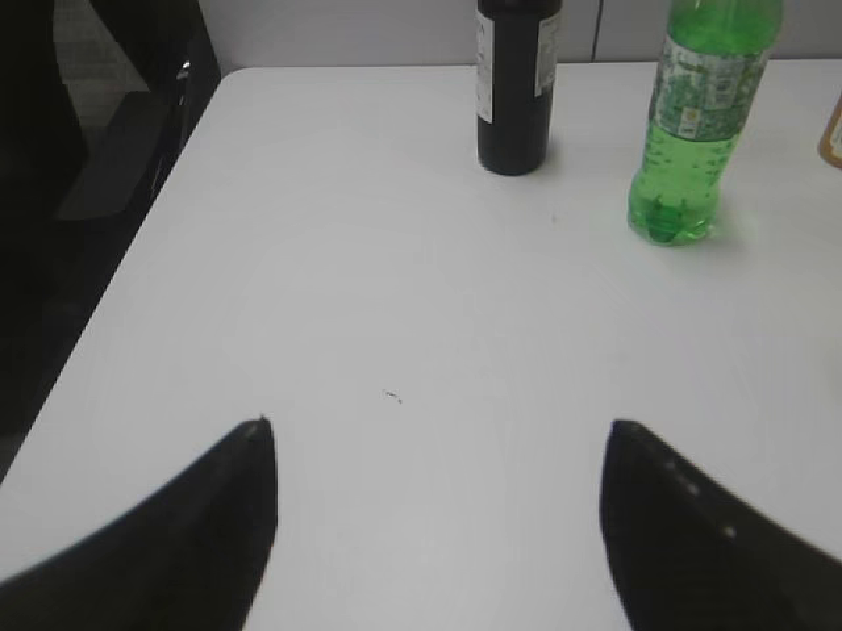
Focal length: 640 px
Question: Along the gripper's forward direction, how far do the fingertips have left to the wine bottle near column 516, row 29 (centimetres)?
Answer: The gripper's remaining advance to be level with the wine bottle near column 516, row 29 is 37.3 centimetres.

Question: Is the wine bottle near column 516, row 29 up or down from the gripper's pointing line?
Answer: In the end effector's frame, the vertical direction toward the wine bottle near column 516, row 29 is up.

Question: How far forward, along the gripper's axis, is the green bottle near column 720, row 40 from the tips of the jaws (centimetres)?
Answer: In the pointing direction, the distance still to close between the jaws and the green bottle near column 720, row 40 is 27.3 centimetres.

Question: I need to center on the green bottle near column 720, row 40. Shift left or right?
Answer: From the hand's current position, the green bottle near column 720, row 40 is to the right.

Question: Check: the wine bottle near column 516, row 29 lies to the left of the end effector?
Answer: no

